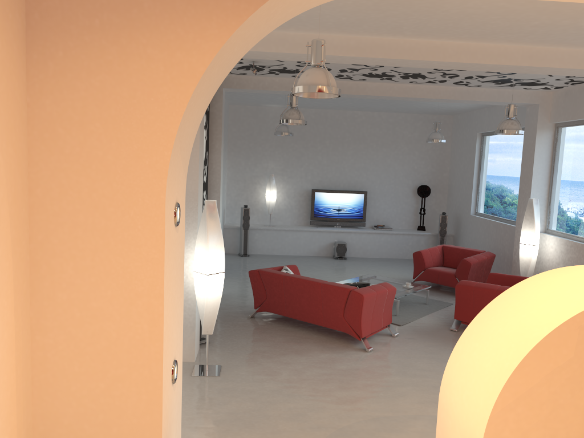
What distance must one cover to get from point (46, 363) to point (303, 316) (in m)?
4.74

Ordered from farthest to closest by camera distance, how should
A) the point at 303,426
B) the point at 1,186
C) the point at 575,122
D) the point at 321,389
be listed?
the point at 575,122, the point at 321,389, the point at 303,426, the point at 1,186

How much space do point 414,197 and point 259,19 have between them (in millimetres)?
11115

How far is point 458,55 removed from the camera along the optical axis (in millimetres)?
5270

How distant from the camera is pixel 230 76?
310 inches

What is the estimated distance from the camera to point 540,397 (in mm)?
2080

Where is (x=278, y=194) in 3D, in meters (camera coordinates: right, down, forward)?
(-0.33, -0.60, 12.43)

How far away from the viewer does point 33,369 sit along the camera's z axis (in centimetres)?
195

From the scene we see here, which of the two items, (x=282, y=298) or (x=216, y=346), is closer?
(x=216, y=346)

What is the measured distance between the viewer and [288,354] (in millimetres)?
5807

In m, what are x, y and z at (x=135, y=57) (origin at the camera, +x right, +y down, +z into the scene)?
(-0.57, -0.59, 1.84)

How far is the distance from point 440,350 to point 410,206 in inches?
272

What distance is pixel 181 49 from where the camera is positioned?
1.84 metres

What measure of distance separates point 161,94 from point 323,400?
3.66 metres

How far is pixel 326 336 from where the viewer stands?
648 centimetres

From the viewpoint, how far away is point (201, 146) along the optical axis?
541 centimetres

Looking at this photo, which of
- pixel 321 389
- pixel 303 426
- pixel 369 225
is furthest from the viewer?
pixel 369 225

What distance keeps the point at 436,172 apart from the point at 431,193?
0.53m

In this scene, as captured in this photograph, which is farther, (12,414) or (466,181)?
(466,181)

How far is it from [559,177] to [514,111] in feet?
6.27

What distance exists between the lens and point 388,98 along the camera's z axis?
829 cm

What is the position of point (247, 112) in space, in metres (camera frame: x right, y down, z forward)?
(-1.08, -2.56, 12.17)

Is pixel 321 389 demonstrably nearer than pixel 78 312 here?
No
